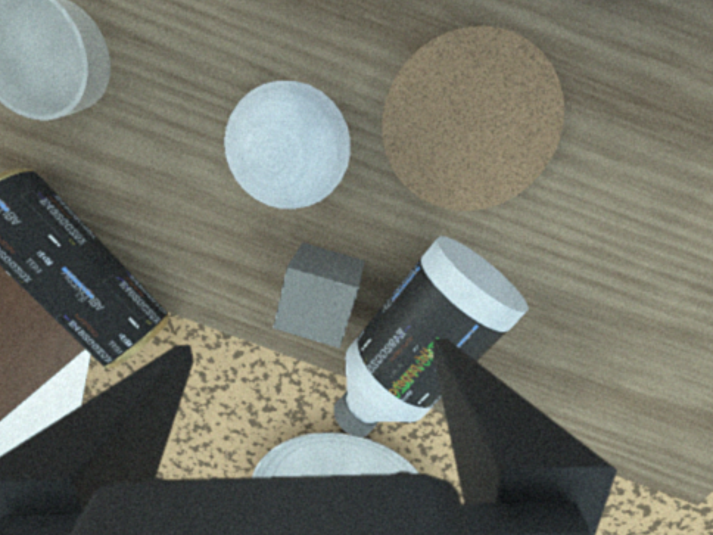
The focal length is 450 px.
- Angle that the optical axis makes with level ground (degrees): 66°
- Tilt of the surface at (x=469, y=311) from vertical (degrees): 84°
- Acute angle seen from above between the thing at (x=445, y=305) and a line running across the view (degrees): 56°
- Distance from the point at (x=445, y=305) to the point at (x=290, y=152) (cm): 11 cm
